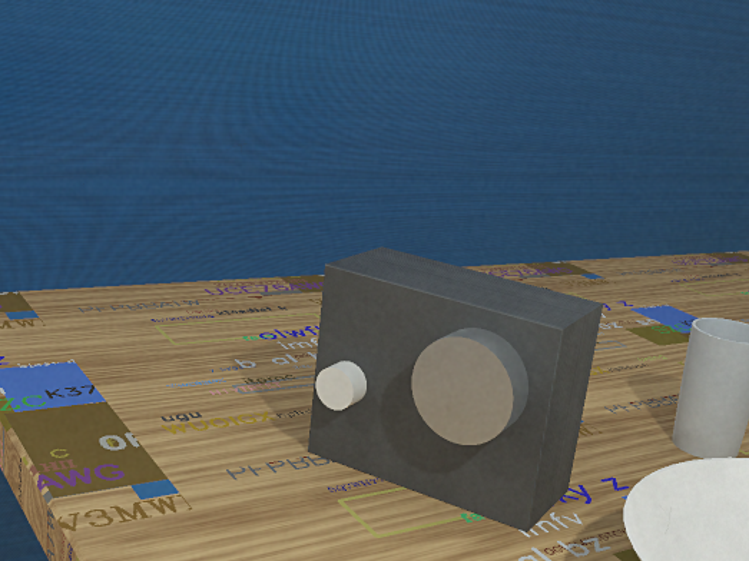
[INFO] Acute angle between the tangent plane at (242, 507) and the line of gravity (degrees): 90°
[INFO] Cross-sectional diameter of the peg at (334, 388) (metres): 0.020 meters
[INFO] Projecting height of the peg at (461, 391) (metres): 0.017 meters
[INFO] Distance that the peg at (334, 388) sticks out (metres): 0.012 meters
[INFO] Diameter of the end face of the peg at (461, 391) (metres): 0.048 meters
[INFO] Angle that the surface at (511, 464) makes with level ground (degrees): 90°
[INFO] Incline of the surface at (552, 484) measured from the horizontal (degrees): 90°
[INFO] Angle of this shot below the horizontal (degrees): 16°
